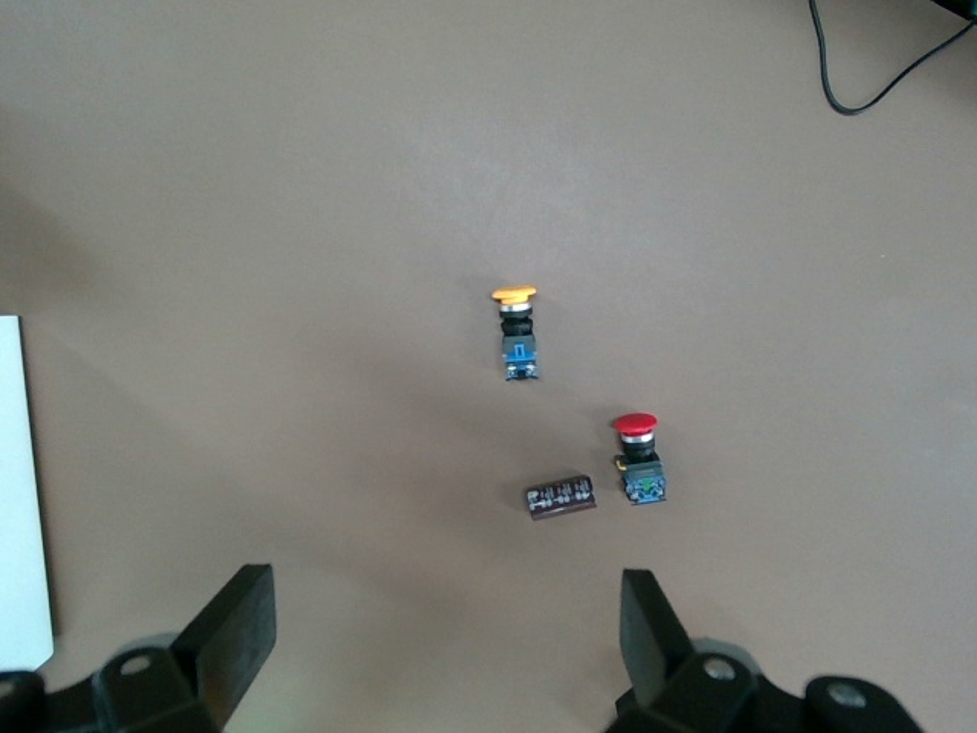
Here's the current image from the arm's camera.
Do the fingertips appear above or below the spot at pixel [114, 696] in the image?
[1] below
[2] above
[2]
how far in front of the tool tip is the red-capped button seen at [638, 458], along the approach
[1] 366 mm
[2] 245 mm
[1]
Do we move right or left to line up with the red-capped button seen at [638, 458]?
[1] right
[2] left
[1]
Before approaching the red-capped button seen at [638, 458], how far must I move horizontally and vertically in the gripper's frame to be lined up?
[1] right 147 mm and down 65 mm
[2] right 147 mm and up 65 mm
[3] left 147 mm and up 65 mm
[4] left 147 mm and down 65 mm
[1]
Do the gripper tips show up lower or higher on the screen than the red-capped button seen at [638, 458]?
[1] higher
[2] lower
[2]
